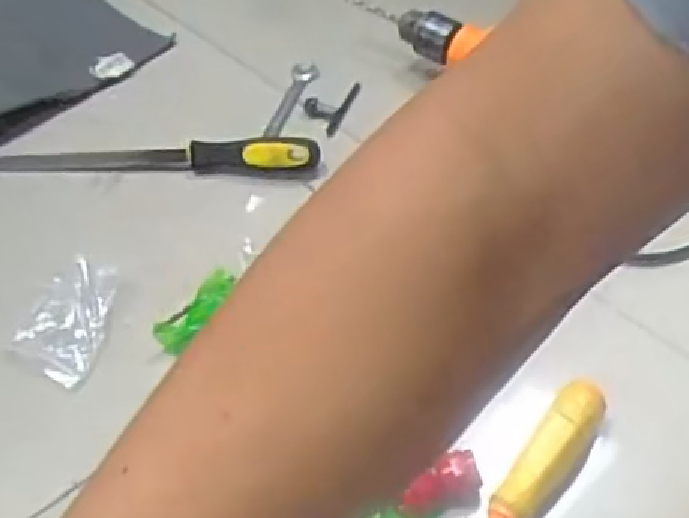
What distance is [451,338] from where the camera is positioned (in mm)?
241

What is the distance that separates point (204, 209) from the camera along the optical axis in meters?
0.73

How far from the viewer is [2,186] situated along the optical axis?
0.74m

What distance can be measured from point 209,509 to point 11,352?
0.41 m

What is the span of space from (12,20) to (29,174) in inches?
9.14

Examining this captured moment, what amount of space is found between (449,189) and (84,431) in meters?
0.41

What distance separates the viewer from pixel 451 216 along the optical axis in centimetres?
23.2

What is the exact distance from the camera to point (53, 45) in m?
0.89

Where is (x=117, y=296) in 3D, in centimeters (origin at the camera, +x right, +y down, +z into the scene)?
(-16.3, 2.7, 63.2)

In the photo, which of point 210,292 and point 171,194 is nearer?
point 210,292

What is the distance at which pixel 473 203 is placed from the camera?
231 millimetres

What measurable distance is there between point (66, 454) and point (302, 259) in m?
0.38

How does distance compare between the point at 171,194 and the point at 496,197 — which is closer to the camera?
the point at 496,197

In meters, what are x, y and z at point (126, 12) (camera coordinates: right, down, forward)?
(-0.221, -0.250, 0.901)

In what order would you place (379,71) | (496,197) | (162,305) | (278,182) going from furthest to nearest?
1. (379,71)
2. (278,182)
3. (162,305)
4. (496,197)

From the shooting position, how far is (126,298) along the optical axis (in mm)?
634

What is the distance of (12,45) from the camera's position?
0.89 m

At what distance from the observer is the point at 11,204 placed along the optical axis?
73.5 centimetres

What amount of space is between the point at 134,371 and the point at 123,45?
418mm

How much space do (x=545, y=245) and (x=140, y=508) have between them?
13.5 centimetres

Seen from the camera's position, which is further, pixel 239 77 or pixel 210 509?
pixel 239 77

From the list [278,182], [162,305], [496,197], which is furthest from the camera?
[278,182]

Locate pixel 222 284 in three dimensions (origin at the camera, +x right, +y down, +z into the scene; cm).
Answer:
(-8.9, 1.9, 64.4)
